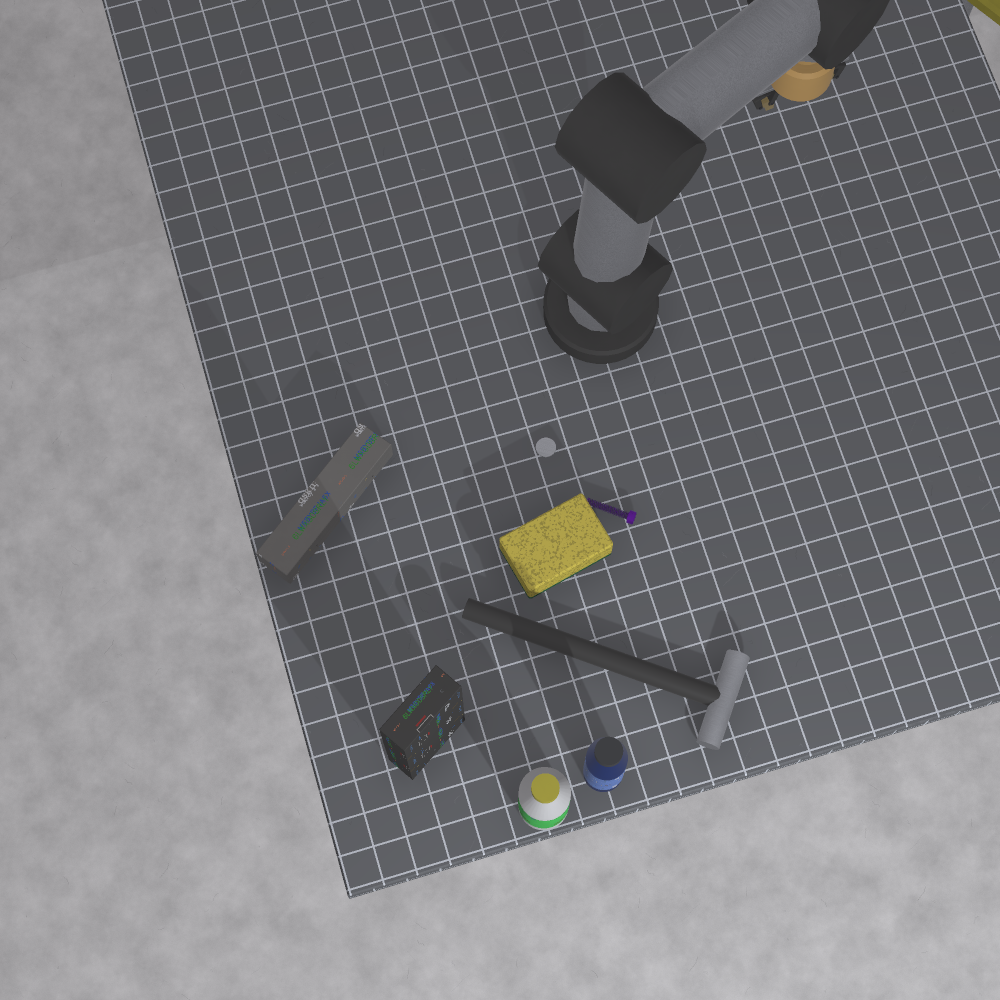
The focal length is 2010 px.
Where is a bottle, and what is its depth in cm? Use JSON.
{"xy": [544, 798], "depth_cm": 210.2}
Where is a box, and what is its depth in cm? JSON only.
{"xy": [423, 722], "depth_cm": 206.3}
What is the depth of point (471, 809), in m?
2.220
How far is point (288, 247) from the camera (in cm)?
242.1
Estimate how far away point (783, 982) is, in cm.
290.9
